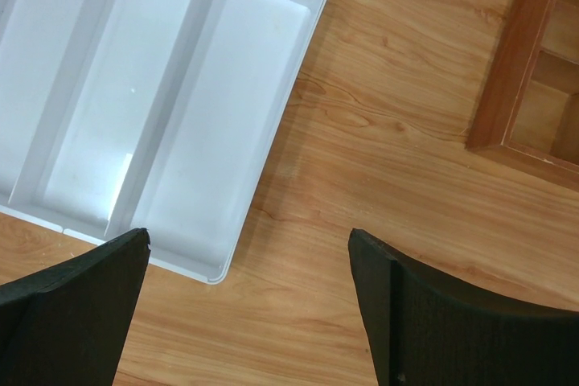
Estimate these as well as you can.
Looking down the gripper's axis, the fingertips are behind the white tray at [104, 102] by 18.0 cm.
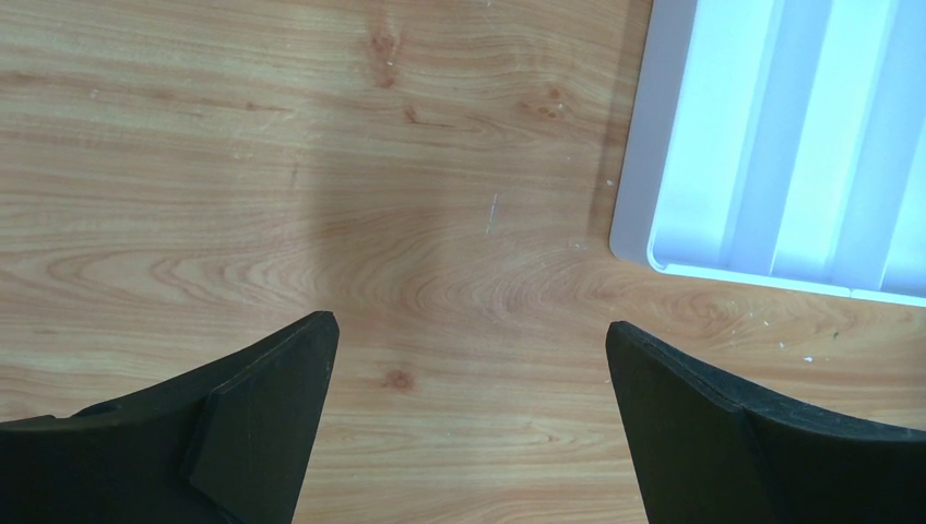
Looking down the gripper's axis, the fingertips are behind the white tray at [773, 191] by 13.8 cm.
